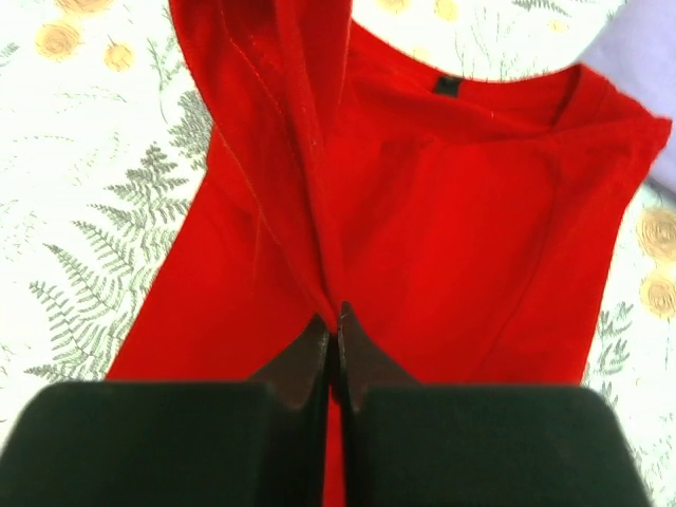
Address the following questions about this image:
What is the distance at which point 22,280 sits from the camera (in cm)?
21.9

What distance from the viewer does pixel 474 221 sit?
23.9 centimetres

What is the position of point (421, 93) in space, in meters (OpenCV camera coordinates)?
(0.051, -0.100, 0.250)

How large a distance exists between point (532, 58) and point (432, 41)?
7.2 cm

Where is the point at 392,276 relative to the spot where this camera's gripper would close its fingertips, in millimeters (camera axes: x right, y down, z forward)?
(30, -10, 73)

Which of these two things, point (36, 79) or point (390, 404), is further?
point (36, 79)

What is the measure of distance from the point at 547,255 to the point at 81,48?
309mm

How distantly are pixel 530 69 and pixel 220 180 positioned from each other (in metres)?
0.222

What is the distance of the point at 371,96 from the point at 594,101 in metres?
0.134

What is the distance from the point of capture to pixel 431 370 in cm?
21.6

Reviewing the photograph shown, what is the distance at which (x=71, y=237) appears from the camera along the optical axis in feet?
0.745

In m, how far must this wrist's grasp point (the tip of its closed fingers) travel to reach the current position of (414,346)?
0.082

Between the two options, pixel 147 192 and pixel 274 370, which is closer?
pixel 274 370

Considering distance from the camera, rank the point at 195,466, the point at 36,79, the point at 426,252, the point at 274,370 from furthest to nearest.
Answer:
the point at 36,79 > the point at 426,252 > the point at 274,370 > the point at 195,466

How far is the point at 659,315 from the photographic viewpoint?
247mm

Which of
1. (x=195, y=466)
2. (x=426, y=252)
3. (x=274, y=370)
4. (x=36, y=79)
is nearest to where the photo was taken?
(x=195, y=466)

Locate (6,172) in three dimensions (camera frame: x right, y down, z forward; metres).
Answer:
(-0.188, -0.048, 0.233)

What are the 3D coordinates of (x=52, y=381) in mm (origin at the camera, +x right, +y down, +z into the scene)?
(-145, 63, 208)

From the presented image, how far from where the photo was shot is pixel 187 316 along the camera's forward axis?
0.218 metres

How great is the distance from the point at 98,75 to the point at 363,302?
0.213 meters

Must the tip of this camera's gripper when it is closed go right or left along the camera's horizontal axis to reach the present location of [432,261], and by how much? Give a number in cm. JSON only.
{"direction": "right", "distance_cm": 5.2}

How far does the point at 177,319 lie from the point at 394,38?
8.91 inches

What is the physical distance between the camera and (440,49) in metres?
0.280

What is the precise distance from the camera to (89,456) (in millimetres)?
31

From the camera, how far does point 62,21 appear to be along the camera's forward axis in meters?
0.259

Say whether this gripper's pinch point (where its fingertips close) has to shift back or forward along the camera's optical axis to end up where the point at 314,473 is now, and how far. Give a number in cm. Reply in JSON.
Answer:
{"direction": "back", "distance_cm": 8.8}

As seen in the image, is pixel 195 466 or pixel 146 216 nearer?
pixel 195 466
